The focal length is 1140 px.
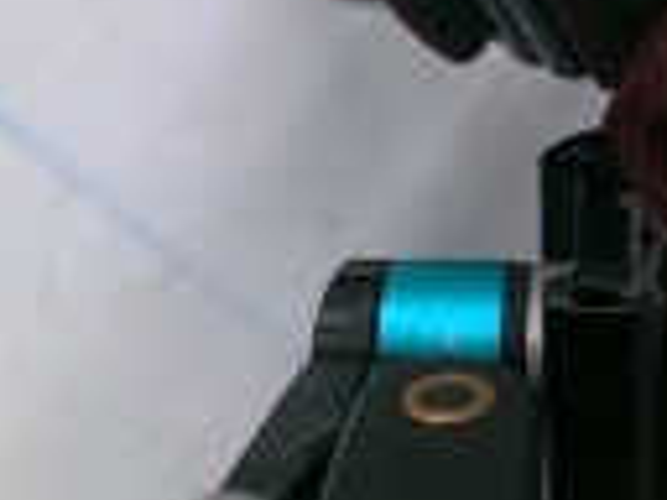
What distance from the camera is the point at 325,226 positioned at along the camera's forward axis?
191mm

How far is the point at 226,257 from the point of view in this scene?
0.640ft

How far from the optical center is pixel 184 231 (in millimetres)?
198

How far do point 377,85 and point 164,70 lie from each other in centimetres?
3.8

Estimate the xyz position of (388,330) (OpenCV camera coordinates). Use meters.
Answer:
(0.004, 0.006, 0.085)

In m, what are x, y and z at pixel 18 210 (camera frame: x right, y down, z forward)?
(-0.051, -0.007, 0.207)

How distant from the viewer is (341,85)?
19.4cm

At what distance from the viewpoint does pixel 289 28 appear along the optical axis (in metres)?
0.199

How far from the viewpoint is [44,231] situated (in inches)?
8.07

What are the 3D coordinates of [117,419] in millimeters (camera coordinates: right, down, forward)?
(-33, 27, 196)

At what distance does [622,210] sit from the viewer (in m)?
0.083

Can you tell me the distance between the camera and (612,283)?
7.8 centimetres

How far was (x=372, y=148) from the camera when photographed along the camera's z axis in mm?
191
